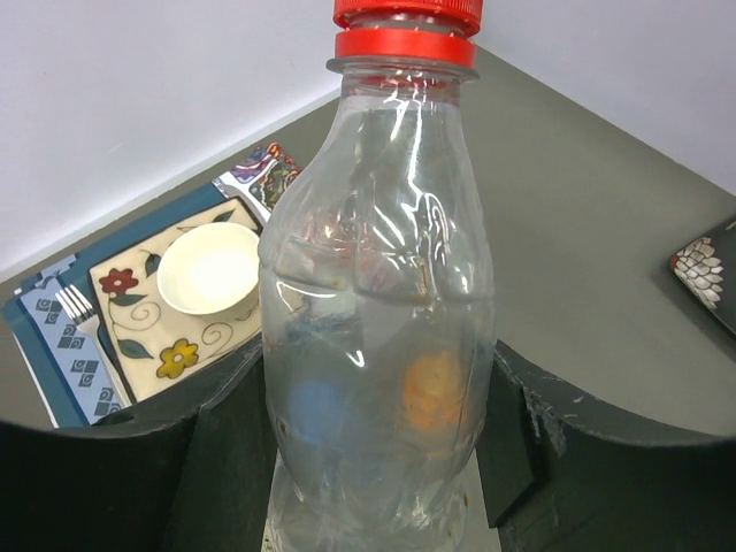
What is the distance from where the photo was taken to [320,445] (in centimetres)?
9.3

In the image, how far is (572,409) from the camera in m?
0.078

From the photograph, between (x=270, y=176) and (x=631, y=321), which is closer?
(x=631, y=321)

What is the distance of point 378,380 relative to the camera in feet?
0.283

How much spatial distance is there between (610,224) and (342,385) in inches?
22.75

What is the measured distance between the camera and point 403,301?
83 mm

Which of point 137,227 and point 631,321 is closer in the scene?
point 631,321

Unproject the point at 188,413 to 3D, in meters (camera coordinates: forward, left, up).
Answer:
(0.077, 0.032, -0.024)

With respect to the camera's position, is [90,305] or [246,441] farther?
[90,305]

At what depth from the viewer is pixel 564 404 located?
82 mm

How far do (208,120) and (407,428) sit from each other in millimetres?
667

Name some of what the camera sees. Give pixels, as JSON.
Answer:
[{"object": "slim clear plastic bottle", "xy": [380, 288]}]

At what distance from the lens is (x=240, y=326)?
1.662ft

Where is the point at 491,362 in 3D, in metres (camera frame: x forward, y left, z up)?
(0.108, -0.028, -0.021)

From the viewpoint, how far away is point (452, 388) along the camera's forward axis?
0.091 m

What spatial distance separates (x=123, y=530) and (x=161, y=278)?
0.458m

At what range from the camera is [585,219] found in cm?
57.6

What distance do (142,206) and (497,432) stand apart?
2.165 ft
